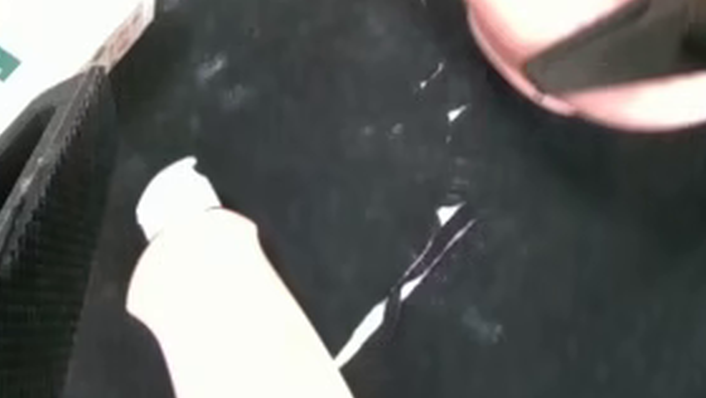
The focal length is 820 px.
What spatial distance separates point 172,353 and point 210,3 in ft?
0.48

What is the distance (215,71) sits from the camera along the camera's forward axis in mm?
325

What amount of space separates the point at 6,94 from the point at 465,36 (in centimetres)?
19.7

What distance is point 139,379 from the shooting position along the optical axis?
0.929 ft

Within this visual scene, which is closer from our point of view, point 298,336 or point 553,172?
point 298,336

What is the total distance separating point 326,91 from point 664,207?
0.16 meters

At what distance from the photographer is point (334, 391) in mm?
278

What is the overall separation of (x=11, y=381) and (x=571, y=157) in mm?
306

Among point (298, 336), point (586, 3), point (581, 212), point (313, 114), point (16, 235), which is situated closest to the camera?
point (16, 235)

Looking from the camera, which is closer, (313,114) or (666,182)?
(313,114)

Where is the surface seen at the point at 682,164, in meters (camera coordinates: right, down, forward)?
(0.152, -0.016, 0.378)

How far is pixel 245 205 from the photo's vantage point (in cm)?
31.2

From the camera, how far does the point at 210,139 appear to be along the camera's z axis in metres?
0.32

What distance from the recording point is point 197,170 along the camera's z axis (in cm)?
31.0

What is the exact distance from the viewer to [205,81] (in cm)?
32.2

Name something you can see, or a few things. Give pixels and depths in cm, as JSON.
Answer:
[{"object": "pink bottle", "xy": [243, 369], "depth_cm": 27.0}]

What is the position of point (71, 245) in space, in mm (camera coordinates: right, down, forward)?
(-36, 6, 104)

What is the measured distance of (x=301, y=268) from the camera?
0.31 metres
